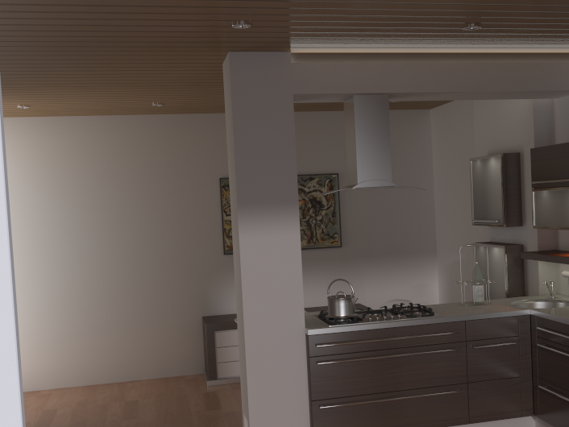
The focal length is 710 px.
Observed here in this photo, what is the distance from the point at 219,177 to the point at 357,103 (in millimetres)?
2964

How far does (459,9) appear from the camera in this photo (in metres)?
3.76

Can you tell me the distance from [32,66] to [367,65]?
2184 millimetres

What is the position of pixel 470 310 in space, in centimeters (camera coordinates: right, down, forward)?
(132, 69, 498)

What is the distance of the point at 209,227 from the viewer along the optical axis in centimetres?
749

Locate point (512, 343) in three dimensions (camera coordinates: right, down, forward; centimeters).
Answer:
(157, 90, 482)

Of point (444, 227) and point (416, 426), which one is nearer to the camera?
point (416, 426)

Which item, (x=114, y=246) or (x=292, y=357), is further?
(x=114, y=246)

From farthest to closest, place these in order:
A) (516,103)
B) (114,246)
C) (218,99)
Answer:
(114,246), (218,99), (516,103)

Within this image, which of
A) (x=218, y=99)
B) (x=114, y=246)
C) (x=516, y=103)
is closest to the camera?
(x=516, y=103)

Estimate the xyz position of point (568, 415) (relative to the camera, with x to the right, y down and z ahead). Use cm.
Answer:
(182, 130, 445)

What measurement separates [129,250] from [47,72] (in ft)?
8.86

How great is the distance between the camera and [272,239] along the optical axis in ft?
15.2

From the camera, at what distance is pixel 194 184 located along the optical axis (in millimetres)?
7460

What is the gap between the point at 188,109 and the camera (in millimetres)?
7156

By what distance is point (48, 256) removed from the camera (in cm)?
721

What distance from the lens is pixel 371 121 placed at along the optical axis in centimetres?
482

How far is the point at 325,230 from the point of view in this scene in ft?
25.2

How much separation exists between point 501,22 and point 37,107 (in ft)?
14.0

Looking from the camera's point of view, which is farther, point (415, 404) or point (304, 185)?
point (304, 185)

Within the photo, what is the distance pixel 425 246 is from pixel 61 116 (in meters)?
4.06

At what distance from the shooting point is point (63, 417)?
6.15m

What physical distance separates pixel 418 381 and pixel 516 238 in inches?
69.8
